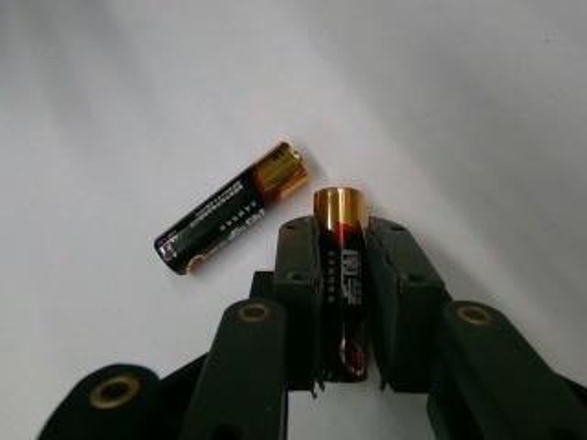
**How far from the camera would you say the point at column 507, row 66 is in cm?**
12.2

**What distance is the point at column 107, row 314 from the camera at in cm?**
13.0

**What is the Euclidean distance between the point at column 387, row 343 and the point at column 584, row 103 in cm?**
9.5

**distance from camera to the point at column 387, row 343 in cm?**
7.3

**Please tell me the depth of the point at column 125, row 296 as seen from the camera. [cm]**
13.1

**Say the depth of the point at column 387, row 178. [cm]**
12.0

